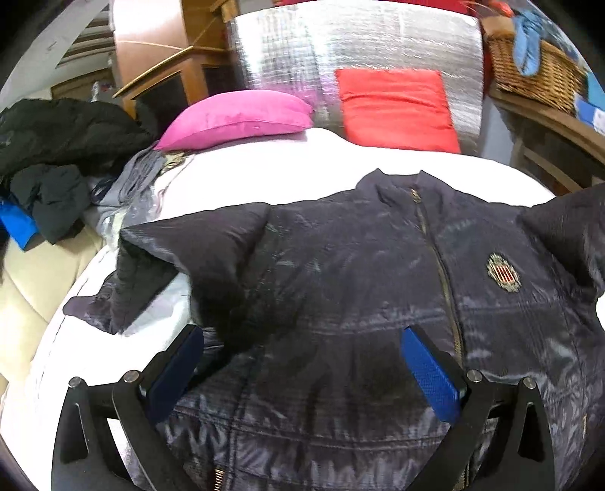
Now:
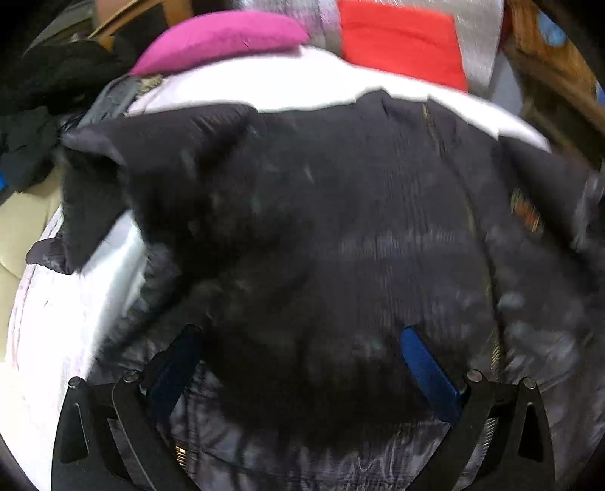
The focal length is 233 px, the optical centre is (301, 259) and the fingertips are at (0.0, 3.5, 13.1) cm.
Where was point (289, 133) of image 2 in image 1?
[299, 228]
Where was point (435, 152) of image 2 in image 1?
[421, 230]
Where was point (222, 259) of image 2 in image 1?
[253, 337]
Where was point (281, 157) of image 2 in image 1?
[294, 251]
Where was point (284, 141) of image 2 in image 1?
[296, 236]
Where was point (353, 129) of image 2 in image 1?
[351, 219]
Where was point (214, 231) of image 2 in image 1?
[248, 317]
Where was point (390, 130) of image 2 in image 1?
[382, 216]
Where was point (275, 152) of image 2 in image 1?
[289, 247]
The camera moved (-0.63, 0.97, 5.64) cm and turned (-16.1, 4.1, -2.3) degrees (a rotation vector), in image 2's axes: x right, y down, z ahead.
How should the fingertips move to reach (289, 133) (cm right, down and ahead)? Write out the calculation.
Match in image 1: (299, 228)
Lens distortion: too large to triangulate
Depth: about 21.4 cm
Right of the camera: about -1.3 cm
Down from the camera: about -13.0 cm
Offset = (right, down, depth) - fingertips = (-1.3, -13.0, 21.4) - (0.0, 3.5, 13.1) = (-1.3, -16.5, 8.3) cm
If I closed now, would that point be between the fingertips? no
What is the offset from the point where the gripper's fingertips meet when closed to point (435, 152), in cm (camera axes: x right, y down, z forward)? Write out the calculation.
Match in image 1: (421, 230)
Lens distortion: too large to triangulate
Depth: about 18.7 cm
Right of the camera: about 13.5 cm
Down from the camera: about -10.8 cm
Offset = (right, down, depth) - fingertips = (13.5, -10.8, 18.7) - (0.0, 3.5, 13.1) = (13.5, -14.3, 5.6) cm
If I closed now, would that point be between the fingertips? no
